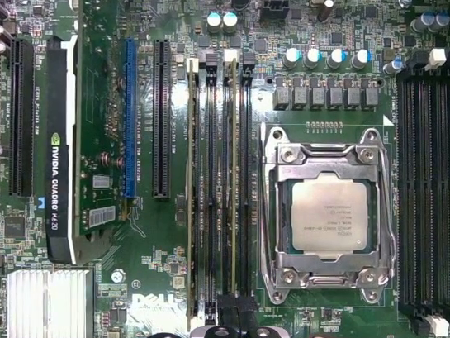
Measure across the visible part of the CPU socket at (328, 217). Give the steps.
Actual size ≈ 8.3 cm
Edge pixels: (328, 144), (328, 288)
Size in the image = 288 - 144 = 144 px
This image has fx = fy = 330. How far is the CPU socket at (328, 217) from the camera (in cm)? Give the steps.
Depth = focal length · actual size / size in the image = 330 · 8.3 / 144 = 19.0 cm
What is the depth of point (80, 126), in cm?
12.2
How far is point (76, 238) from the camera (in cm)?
12.6
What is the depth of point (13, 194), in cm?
18.2
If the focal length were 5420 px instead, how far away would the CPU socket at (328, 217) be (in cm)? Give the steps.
Depth = focal length · actual size / size in the image = 5420 · 8.3 / 144 = 312.4 cm
